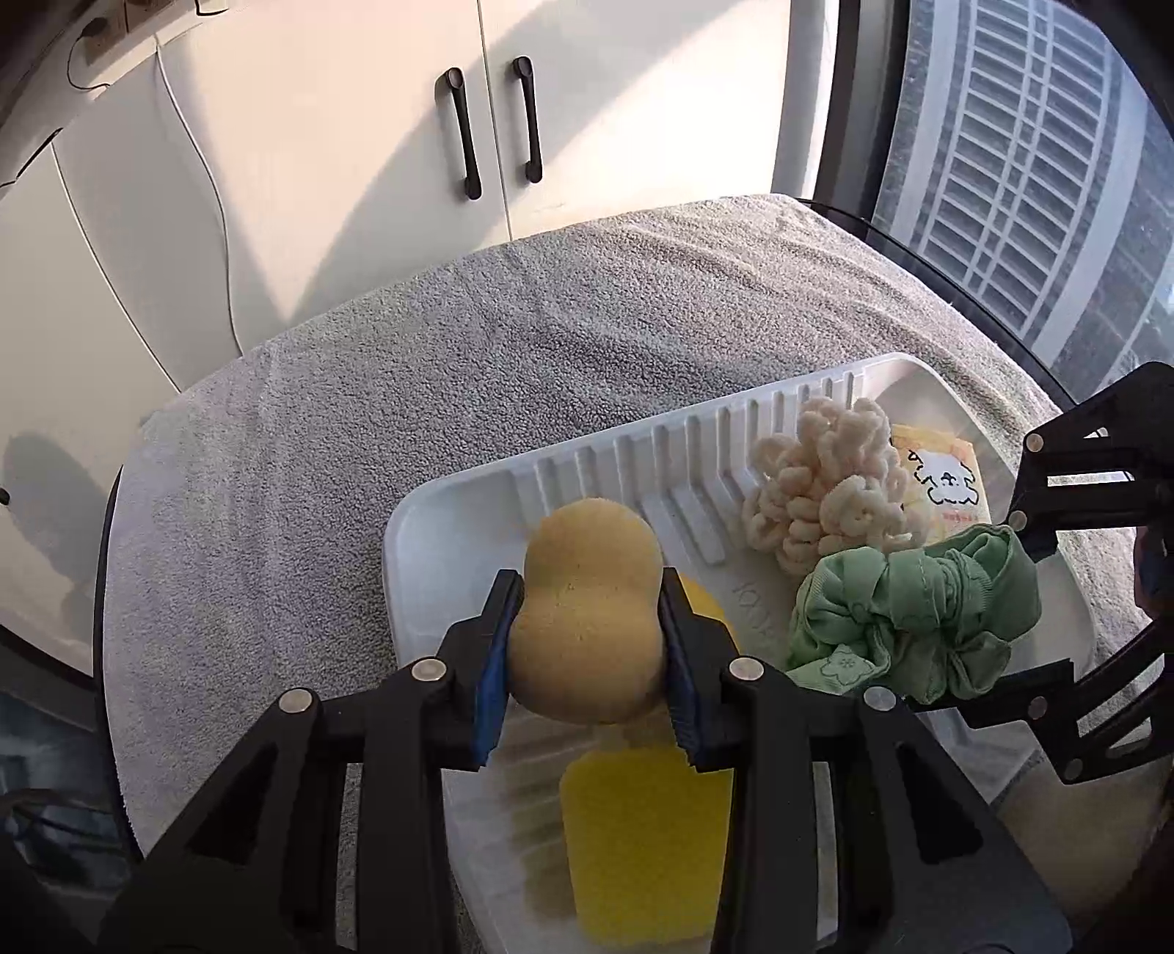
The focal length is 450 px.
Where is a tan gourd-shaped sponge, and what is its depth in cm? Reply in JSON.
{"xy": [585, 660], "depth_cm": 8.3}
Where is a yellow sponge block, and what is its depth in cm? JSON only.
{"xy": [646, 823], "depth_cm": 9.4}
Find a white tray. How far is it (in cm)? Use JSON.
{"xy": [679, 468], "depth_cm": 18.4}
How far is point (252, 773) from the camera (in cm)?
4.4
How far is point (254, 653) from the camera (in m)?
0.148
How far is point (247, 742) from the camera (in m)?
0.049
